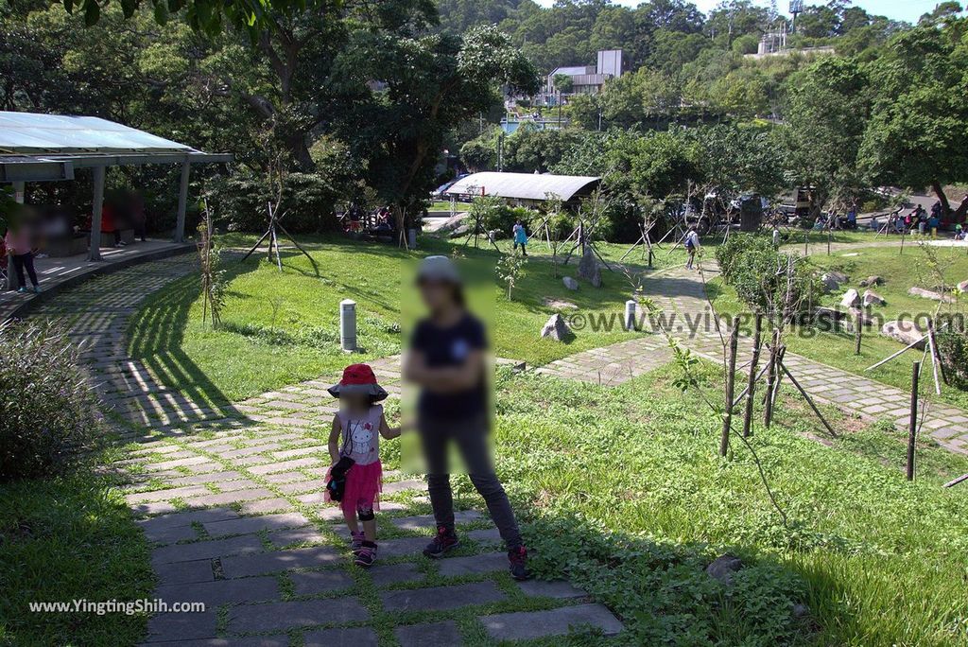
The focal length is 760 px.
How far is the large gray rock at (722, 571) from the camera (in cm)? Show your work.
Edges: (733, 555), (714, 580)
True size ≈ 14.0 cm
Size in pixels = √((733 − 714)² + (580 − 555)²) = 31 px
Distance from the camera = focal length × true size ÷ size in pixels = 760 × 14.0 ÷ 31 = 343.2 cm
